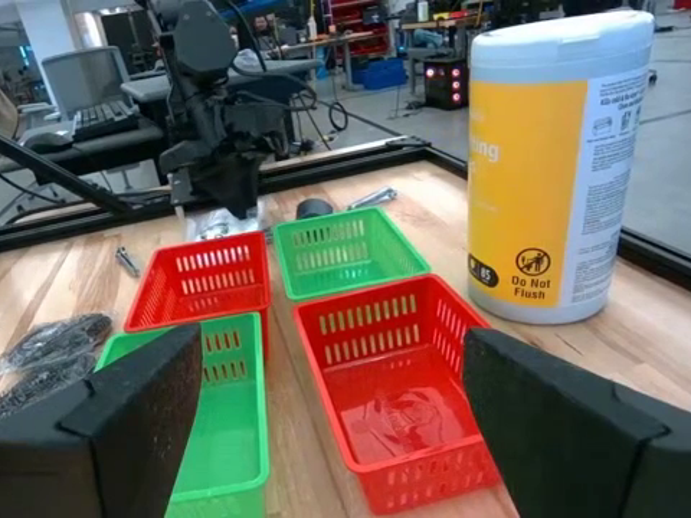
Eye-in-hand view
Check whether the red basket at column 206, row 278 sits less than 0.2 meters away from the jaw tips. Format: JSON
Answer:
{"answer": false}
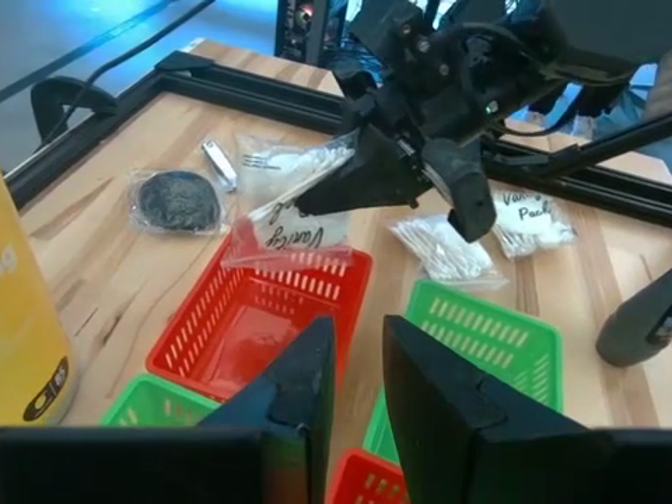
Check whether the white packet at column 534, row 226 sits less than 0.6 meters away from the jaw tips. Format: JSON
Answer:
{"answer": true}
